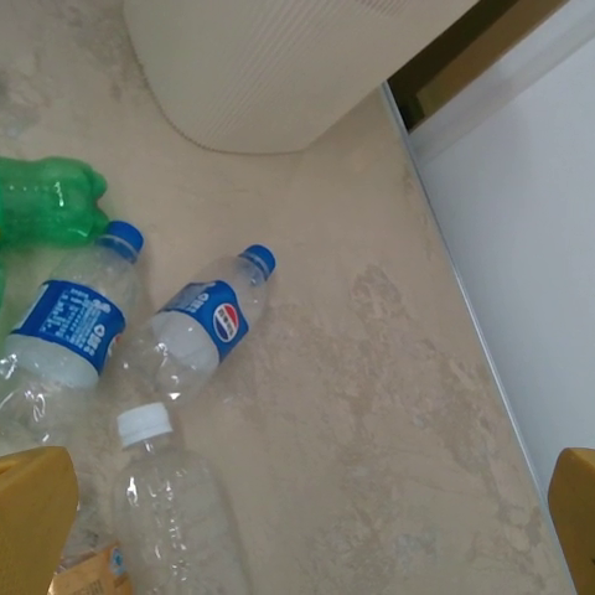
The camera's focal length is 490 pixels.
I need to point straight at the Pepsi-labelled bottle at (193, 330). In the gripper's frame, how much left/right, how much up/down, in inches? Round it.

left: 3 inches and down: 4 inches

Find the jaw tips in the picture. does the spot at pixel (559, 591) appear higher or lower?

lower

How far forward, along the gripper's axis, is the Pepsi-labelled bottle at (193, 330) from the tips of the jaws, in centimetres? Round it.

21 centimetres

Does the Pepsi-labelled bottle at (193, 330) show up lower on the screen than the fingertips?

no

